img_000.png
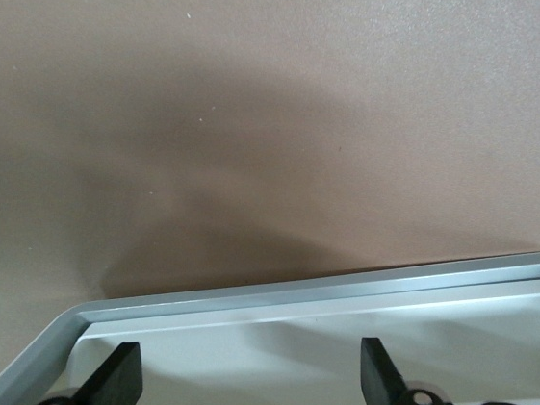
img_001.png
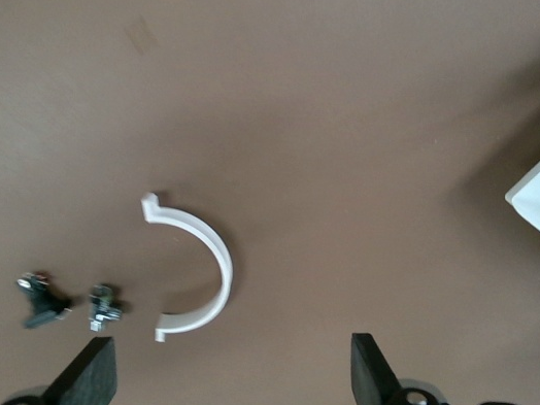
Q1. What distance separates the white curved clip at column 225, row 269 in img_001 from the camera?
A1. about 0.466 m

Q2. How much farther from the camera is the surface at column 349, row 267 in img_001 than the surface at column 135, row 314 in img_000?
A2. 0.262 m

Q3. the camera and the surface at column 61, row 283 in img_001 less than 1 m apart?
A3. yep

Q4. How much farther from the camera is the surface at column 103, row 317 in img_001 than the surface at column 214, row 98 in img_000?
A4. 0.324 m

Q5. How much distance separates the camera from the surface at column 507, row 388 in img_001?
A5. about 0.547 m

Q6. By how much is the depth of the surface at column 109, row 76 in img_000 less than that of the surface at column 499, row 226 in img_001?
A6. 0.271 m

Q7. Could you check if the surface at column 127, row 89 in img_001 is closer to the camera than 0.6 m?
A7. yep

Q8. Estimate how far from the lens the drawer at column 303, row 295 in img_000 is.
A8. about 0.197 m

